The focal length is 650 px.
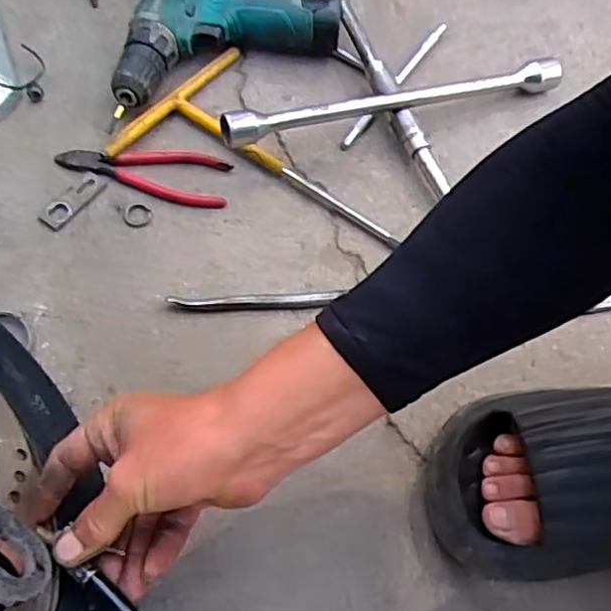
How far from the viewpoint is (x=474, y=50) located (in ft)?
2.229

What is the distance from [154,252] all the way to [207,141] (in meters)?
0.122

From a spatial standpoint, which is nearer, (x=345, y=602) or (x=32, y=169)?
(x=345, y=602)

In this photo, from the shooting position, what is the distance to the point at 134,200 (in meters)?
0.554

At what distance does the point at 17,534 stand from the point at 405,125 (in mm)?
453

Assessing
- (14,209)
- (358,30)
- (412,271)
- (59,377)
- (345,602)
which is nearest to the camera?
(412,271)

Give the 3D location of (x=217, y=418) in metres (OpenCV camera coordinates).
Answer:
(-0.043, 0.055, 0.316)

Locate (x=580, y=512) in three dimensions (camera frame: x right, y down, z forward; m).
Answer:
(0.173, 0.130, 0.413)

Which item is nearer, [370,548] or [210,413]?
[210,413]

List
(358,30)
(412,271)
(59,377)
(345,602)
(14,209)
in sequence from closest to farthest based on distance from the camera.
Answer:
(412,271) → (345,602) → (59,377) → (14,209) → (358,30)

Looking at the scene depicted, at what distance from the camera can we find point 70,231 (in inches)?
21.14

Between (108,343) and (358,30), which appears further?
(358,30)

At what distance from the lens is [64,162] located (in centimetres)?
56.2

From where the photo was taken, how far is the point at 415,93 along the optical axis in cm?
59.1

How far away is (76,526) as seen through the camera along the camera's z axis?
1.122 feet

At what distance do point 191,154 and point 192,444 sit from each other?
336 mm

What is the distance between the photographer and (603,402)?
45.1cm

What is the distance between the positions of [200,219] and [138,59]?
0.149 m

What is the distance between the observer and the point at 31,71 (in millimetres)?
608

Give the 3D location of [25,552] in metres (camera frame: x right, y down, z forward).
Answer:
(-0.123, 0.108, 0.285)

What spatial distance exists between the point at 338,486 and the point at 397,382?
17.1 cm

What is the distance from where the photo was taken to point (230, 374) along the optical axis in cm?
50.1

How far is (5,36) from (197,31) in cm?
18.5
